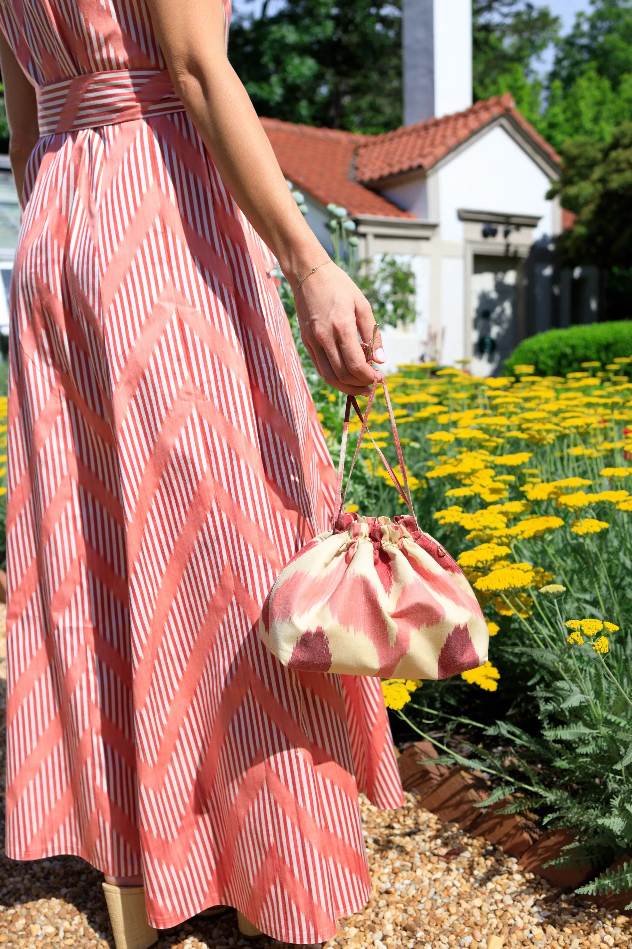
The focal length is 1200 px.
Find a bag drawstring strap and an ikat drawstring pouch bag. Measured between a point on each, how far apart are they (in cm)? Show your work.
Bag drawstring strap: at (360, 437), depth ~ 119.7 cm
Ikat drawstring pouch bag: at (373, 590), depth ~ 121.8 cm
Offset across the image ~ 15.4 cm
Depth offset = 121.8 - 119.7 = 2.1 cm
Straight-line distance = sqrt(offset across the image**2 + depth offset**2) = sqrt(15.4**2 + 2.1**2) = 15.5 cm
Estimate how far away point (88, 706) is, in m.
1.279
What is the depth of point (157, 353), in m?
1.241
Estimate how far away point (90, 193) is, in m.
1.253
